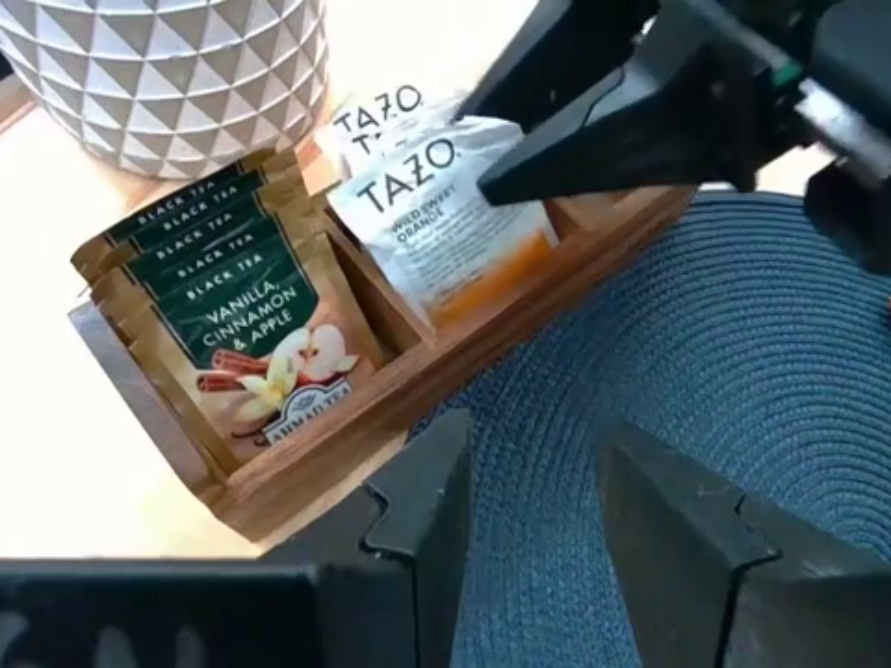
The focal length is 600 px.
Q: which way to nudge the arm for the wooden tray at x=448, y=334, left or right
Tell me briefly.
A: For the wooden tray at x=448, y=334, it's left.
Q: How far ahead of your fingertips is the wooden tray at x=448, y=334, counting only the way the gripper faces? Tell me briefly.
A: 10.5 cm forward.
